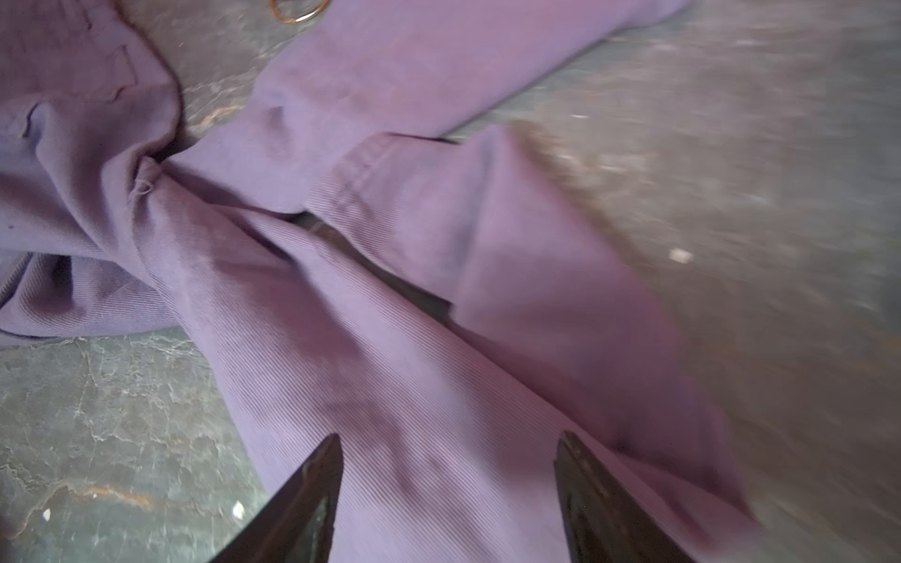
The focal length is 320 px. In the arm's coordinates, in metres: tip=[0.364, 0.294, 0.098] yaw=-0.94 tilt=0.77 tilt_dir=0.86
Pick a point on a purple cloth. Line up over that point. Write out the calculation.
Purple cloth: pixel (139, 243)
Where the gripper would land: (463, 429)
Offset right in the image ≈ -0.186 m
Offset up in the image ≈ 0.090 m
Image right, in the arm's axes = (cos(yaw), sin(yaw)) = (cos(-0.94), sin(-0.94)) = (0.590, -0.808)
Image up, in the arm's axes = (-sin(yaw), cos(yaw)) = (0.808, 0.590)
Move = offset right × image right + offset up × image up = -0.186 × (0.590, -0.808) + 0.090 × (0.808, 0.590) = (-0.037, 0.203) m
Goal = tip + move = (0.364, 0.294) + (-0.037, 0.203) = (0.327, 0.497) m
Length of the move = √((-0.037)² + 0.203²) = 0.206 m
Already lined up (within 0.02 m)? 0.206 ≥ 0.02, so no
